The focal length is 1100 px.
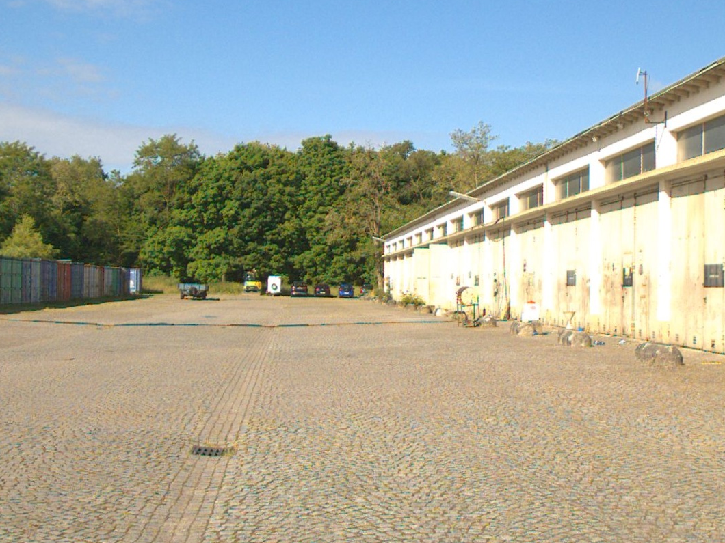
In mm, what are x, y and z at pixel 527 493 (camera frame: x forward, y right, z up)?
(8111, 1215, -1560)

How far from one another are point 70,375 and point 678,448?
1099 cm

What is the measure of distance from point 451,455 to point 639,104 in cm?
1873

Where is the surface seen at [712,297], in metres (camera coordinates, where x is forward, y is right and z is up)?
(23.49, 7.46, -0.52)

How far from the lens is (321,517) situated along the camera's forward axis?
743cm

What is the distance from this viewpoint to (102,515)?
24.3ft

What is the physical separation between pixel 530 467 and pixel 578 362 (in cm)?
1138

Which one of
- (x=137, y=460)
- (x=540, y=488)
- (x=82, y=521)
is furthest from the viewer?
(x=137, y=460)

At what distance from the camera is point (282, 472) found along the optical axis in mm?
9325

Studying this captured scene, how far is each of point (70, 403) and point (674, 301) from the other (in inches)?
637

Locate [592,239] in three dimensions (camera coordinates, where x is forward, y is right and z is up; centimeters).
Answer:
(3223, 673, 90)

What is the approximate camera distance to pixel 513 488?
8215 millimetres

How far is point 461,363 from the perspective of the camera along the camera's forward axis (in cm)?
2020

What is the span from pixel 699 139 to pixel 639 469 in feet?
54.9

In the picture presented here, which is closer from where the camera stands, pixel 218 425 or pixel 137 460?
pixel 137 460

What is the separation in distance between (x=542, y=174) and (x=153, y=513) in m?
32.7

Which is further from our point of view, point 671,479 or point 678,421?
point 678,421

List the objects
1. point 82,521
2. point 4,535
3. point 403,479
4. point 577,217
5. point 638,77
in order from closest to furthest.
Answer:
point 4,535
point 82,521
point 403,479
point 638,77
point 577,217

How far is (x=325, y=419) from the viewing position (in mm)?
12715

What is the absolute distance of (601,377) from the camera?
17447mm

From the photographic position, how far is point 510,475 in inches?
346

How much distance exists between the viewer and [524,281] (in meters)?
42.4

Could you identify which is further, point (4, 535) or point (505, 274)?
point (505, 274)
